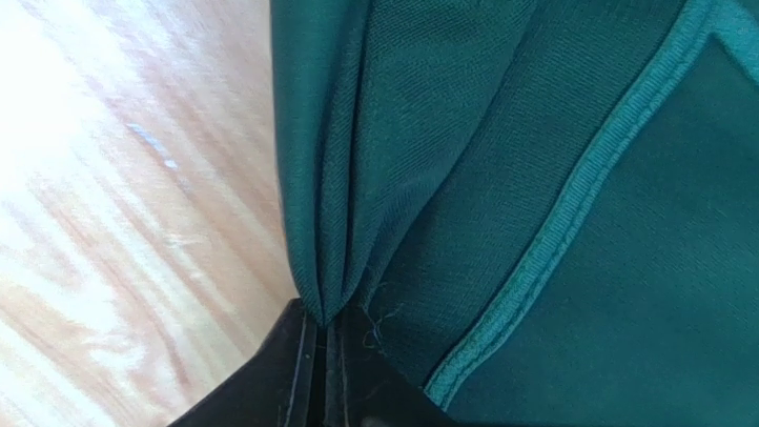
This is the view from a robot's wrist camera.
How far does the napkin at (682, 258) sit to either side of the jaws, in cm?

Right 8.3 cm

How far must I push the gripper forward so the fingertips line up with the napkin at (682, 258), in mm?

About 12 mm

